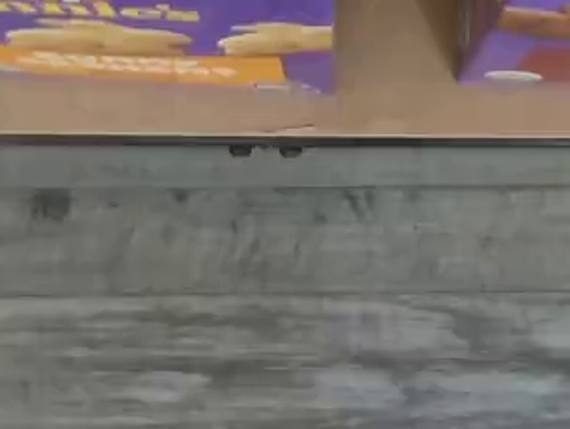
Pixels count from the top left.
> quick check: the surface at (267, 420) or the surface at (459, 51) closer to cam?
Pretty sure it's the surface at (459, 51).
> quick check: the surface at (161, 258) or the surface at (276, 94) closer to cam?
Pretty sure it's the surface at (276, 94).
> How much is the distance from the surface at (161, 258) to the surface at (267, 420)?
I'd say 8.5 cm.
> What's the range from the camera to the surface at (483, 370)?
Around 49.2 cm.
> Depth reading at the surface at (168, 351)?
About 49.8 cm from the camera.
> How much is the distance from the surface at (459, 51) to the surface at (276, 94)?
About 7.2 cm, straight-line.
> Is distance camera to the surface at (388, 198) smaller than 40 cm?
no
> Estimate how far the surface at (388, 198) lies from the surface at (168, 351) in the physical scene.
Looks like 11.8 cm.
